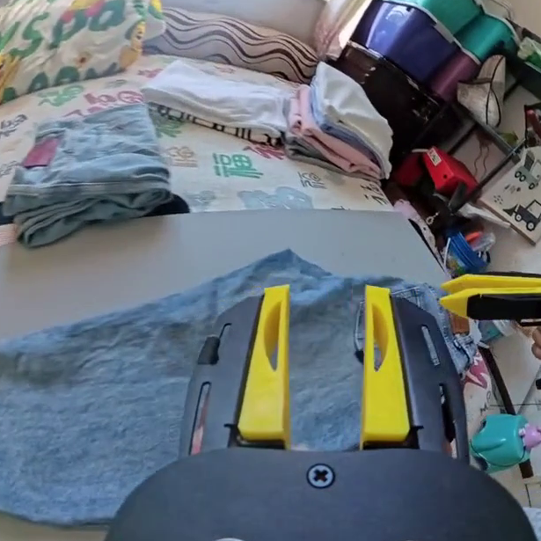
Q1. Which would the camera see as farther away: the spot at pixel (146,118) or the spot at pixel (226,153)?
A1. I'd go with the spot at pixel (226,153).

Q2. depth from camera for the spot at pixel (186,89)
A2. That's 0.557m.

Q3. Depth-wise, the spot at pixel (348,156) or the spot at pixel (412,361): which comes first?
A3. The spot at pixel (412,361), by the look of it.

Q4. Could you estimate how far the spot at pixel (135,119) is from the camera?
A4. 0.432m, roughly.

